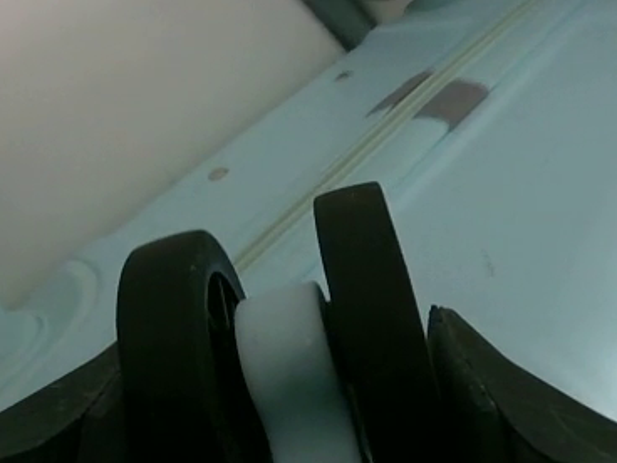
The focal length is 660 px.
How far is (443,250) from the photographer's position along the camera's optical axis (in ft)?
0.654

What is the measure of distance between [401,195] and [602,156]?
69mm

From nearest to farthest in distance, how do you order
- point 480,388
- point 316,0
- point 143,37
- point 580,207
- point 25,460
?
point 25,460 < point 480,388 < point 580,207 < point 143,37 < point 316,0

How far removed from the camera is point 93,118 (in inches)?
11.69

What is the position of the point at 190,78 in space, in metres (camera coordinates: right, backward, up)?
(-0.059, -0.333, 0.077)

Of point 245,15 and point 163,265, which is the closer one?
point 163,265

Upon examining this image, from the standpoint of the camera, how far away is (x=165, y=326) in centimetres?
10.4

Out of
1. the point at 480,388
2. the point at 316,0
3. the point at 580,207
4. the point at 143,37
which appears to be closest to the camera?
the point at 480,388

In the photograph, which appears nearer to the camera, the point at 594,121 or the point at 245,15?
the point at 594,121

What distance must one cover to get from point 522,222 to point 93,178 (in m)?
0.193

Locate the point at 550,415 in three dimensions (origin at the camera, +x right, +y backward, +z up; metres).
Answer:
(0.031, -0.082, -0.024)

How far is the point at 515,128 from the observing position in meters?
0.243

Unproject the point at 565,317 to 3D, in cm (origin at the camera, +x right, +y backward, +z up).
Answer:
(7.0, -17.3, -2.3)

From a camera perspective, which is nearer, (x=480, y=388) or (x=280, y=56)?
(x=480, y=388)

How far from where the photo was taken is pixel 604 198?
20.0cm

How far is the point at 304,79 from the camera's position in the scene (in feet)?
1.275

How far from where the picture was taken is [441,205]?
0.217m

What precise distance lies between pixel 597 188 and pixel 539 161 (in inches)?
0.98

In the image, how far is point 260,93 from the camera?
1.209 ft

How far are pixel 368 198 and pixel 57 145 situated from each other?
0.206 meters

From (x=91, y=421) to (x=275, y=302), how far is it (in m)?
0.040

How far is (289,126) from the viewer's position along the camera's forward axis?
0.346 metres
